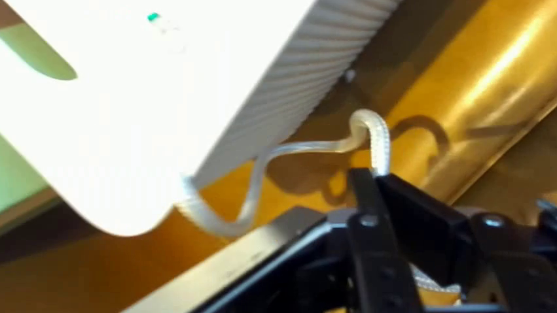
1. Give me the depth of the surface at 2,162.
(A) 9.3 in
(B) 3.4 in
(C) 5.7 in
(A)
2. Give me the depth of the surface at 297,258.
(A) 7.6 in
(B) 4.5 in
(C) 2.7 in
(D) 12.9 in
(B)
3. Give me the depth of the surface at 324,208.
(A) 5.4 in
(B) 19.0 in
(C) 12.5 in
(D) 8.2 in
(C)
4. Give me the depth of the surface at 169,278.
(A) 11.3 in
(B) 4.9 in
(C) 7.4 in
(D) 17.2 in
(A)
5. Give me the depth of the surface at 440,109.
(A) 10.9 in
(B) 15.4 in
(A)
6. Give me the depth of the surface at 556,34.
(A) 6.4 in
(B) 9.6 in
(B)
